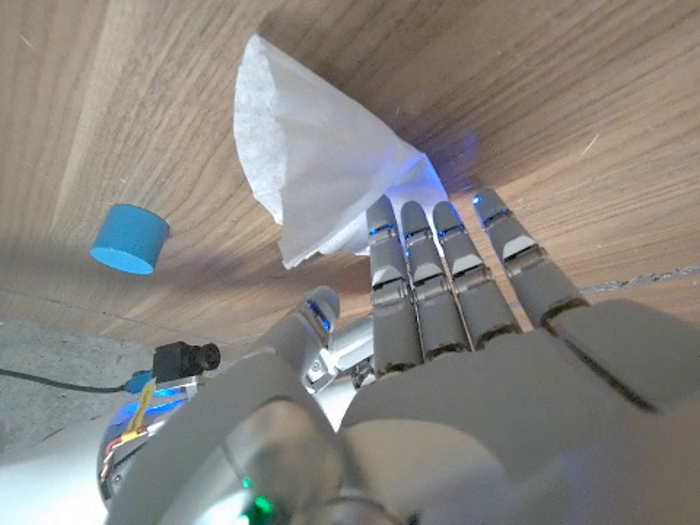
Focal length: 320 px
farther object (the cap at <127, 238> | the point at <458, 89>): the cap at <127, 238>
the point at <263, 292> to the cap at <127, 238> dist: 161 millimeters
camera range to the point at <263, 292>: 378 millimeters
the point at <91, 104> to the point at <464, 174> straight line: 184 millimeters
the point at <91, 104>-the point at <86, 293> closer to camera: the point at <91, 104>
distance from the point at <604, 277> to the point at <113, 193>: 381 millimeters
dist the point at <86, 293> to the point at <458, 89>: 496 millimeters
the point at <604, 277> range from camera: 261 millimeters
